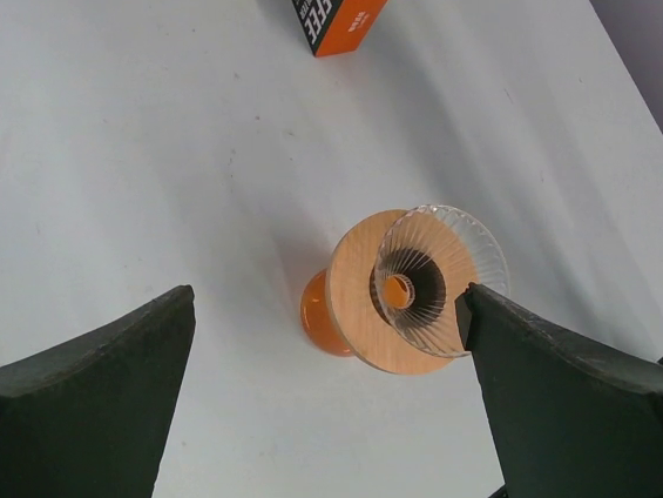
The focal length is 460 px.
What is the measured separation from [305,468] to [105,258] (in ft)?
0.85

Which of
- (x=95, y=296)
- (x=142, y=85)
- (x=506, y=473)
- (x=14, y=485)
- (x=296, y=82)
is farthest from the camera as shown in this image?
(x=296, y=82)

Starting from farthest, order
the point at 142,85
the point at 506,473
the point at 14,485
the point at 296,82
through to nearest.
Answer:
1. the point at 296,82
2. the point at 142,85
3. the point at 506,473
4. the point at 14,485

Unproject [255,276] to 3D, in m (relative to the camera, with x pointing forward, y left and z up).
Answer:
(0.442, 0.073, -0.026)

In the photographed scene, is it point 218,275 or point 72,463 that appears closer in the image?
point 72,463

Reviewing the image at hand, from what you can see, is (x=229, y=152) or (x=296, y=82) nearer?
(x=229, y=152)

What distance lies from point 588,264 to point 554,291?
0.07 meters

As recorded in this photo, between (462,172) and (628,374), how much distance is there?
0.49 meters

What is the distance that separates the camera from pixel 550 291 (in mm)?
550

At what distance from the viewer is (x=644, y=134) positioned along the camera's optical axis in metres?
0.67

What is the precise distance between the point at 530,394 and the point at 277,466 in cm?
36.2

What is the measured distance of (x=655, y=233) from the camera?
629mm

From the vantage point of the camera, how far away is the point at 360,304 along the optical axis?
1.040ft

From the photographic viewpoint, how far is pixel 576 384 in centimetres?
8.2

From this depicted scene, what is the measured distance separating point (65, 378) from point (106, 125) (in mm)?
411

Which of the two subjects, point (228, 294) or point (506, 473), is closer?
point (506, 473)

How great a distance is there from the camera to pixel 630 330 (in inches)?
22.72

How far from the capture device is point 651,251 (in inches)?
24.35

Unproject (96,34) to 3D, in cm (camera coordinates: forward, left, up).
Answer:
(44.5, 23.1, 21.1)

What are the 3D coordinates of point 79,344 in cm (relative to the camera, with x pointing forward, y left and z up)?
(9.7, 5.4, -2.0)

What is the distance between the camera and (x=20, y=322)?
374 millimetres

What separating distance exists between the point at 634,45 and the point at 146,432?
0.89 m

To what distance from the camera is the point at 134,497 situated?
0.11 m
